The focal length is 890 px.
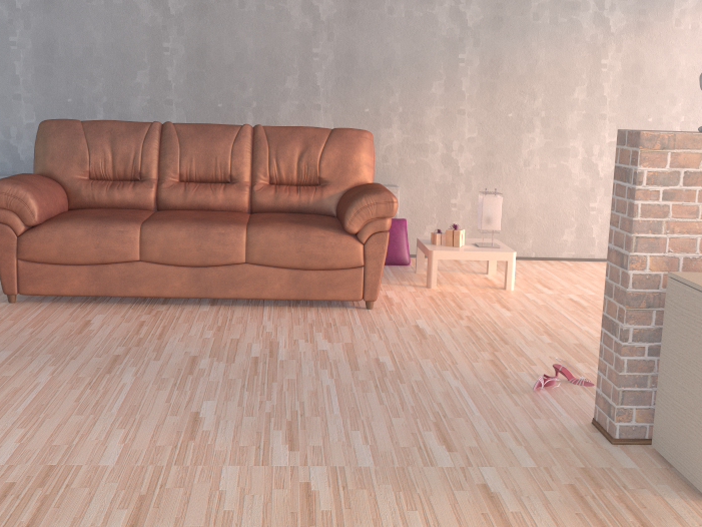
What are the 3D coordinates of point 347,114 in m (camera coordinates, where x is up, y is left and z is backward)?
(1.07, 0.02, -6.39)

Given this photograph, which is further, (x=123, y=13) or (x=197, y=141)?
(x=123, y=13)

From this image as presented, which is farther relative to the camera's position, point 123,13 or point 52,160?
point 123,13

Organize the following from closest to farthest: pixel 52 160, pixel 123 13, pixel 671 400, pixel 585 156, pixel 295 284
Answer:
1. pixel 671 400
2. pixel 295 284
3. pixel 52 160
4. pixel 123 13
5. pixel 585 156

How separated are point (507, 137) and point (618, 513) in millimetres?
4322

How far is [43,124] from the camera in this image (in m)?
5.37

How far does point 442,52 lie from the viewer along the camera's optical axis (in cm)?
636

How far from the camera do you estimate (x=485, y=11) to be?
6.33 meters

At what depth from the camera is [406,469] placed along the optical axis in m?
2.77

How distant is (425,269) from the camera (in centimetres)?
615

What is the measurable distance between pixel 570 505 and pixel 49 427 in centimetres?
171

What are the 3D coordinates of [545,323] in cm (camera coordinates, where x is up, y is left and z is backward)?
(-32, -103, -472)

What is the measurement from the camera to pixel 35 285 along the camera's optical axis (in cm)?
470

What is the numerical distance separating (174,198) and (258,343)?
148 cm

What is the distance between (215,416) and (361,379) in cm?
71

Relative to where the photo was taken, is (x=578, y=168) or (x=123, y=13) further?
(x=578, y=168)

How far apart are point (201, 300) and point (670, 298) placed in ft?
9.24

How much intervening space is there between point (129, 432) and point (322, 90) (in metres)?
3.85

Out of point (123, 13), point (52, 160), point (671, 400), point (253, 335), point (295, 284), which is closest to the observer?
point (671, 400)

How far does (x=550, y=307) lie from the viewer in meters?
5.11

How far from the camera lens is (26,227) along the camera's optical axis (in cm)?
468

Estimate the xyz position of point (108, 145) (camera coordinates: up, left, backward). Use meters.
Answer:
(0.71, 1.46, -5.32)

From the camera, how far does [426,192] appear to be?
257 inches
